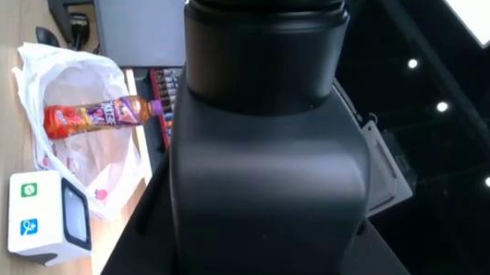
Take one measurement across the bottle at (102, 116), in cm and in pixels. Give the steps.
Actual size ≈ 5.2 cm
Edges: (101, 102), (104, 128)
Size in pixels = sqrt((104 - 101)^2 + (128 - 102)^2) = 26 px
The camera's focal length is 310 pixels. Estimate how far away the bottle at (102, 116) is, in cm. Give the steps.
Distance = focal length * actual size / size in pixels = 310 * 5.2 / 26 = 62.0 cm
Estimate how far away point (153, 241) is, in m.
0.08
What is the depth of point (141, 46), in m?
0.93
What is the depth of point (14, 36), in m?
0.50
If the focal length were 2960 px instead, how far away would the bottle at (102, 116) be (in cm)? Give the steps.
Distance = focal length * actual size / size in pixels = 2960 * 5.2 / 26 = 592.0 cm
